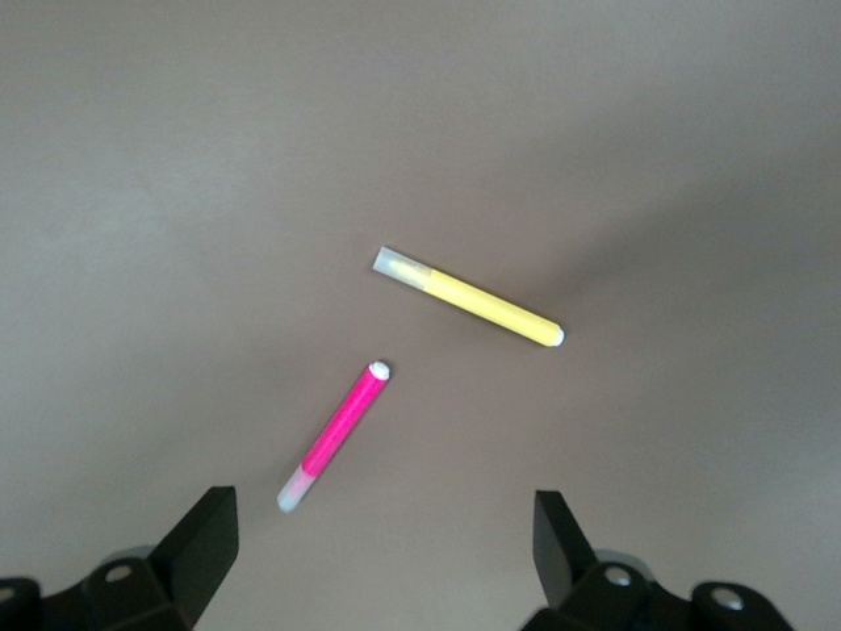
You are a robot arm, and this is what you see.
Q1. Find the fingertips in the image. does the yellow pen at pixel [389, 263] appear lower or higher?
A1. higher

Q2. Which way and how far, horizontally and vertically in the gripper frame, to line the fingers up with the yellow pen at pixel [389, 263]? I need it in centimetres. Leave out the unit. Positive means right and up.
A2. (-0.9, 7.5)

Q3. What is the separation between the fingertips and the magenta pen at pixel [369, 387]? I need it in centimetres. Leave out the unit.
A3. 18.4

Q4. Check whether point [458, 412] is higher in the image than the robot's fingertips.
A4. yes

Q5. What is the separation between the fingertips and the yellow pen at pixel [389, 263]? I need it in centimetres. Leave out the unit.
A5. 18.1

